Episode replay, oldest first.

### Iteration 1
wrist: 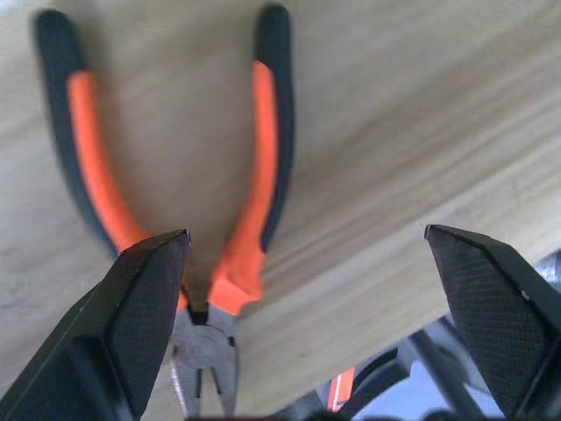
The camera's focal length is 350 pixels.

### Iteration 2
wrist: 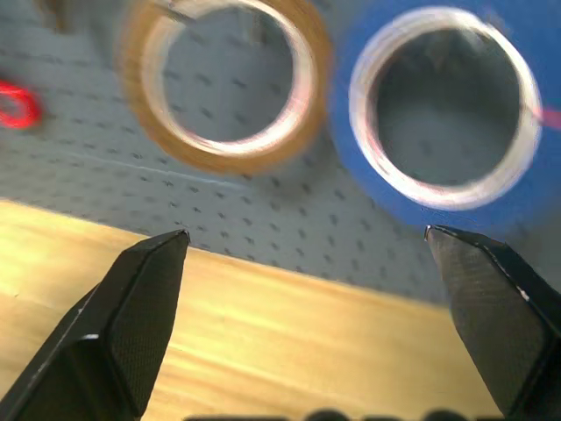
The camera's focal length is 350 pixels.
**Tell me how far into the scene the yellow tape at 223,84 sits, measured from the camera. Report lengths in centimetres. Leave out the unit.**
22.1

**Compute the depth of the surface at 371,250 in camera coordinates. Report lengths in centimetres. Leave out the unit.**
28.8

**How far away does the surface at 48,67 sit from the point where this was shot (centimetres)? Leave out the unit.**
26.1

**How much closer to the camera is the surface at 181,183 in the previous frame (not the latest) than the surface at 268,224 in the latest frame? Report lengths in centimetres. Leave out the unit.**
18.0

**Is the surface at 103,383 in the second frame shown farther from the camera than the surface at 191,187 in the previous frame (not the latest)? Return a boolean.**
False

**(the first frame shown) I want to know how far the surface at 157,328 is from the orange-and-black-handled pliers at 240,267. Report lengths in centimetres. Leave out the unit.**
4.2

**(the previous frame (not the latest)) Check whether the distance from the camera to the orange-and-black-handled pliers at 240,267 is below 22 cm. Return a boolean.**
True

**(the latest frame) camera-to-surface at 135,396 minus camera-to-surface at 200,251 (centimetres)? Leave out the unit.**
-26.3

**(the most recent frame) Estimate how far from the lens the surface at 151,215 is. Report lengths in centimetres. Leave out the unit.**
34.0

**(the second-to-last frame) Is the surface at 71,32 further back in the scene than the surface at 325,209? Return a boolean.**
False

